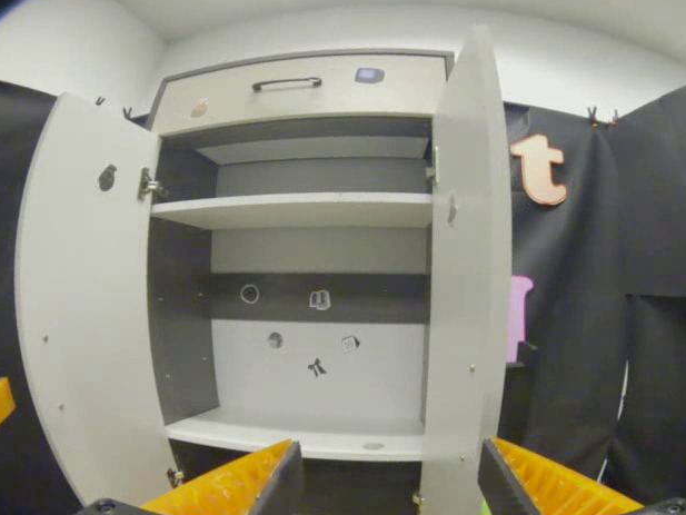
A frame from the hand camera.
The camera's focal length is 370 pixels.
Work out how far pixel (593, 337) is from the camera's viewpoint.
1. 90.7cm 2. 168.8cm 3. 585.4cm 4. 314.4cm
1
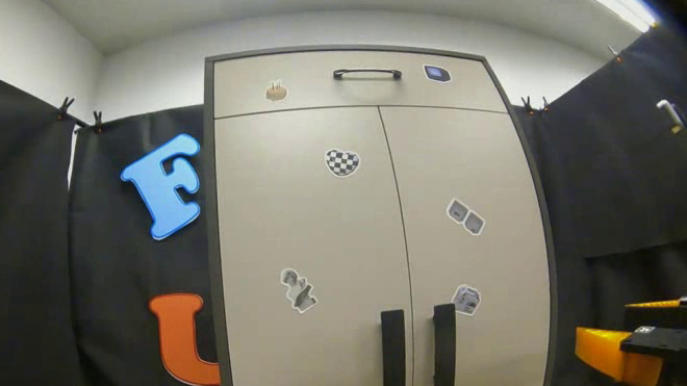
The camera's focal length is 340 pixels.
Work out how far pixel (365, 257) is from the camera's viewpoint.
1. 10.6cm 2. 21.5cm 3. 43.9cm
3
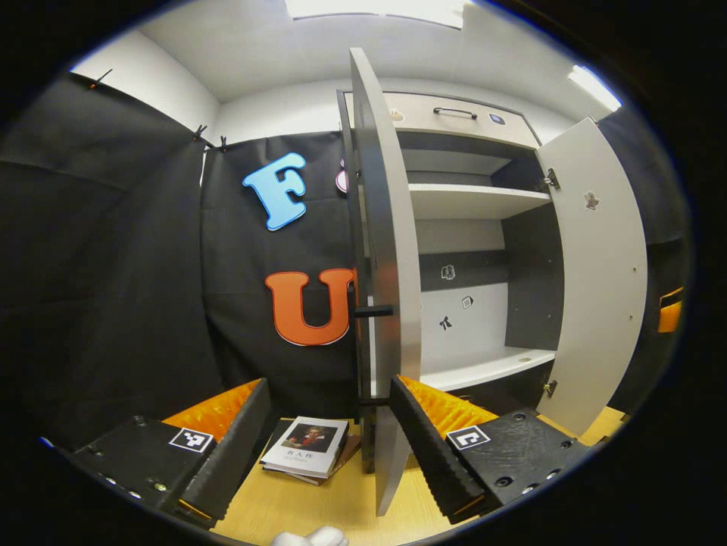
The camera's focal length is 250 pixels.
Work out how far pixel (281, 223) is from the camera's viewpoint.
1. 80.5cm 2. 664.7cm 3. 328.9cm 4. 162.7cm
1
